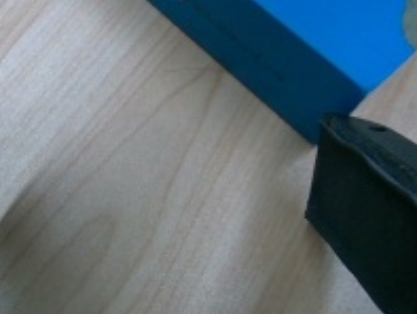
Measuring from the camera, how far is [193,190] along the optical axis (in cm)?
11.0

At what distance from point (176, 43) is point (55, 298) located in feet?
0.233

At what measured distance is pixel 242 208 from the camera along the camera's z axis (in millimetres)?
110

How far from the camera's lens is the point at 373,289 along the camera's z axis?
0.263 ft

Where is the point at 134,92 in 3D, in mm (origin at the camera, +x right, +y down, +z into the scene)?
(-19, -17, 116)

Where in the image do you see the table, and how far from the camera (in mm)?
(95, 217), 104 mm

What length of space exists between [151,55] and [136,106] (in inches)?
0.61

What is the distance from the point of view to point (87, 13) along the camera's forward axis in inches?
4.84

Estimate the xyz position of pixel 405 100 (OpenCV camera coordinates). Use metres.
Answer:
(0.048, -0.014, 0.126)

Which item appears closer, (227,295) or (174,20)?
(227,295)

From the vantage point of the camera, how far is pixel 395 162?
7.6 centimetres

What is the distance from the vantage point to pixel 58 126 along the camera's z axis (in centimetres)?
11.0

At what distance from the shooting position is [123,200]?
106 millimetres

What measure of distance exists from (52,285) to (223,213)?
4.2 cm

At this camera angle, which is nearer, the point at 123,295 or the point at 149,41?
the point at 123,295

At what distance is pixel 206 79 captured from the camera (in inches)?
4.75
